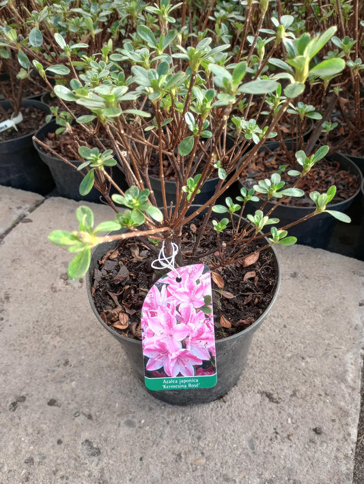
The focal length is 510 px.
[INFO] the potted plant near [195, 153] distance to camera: 50.7 cm
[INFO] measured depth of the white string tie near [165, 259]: 50.6 cm
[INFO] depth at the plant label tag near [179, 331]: 47.2 cm
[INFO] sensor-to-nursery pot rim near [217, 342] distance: 48.4 cm
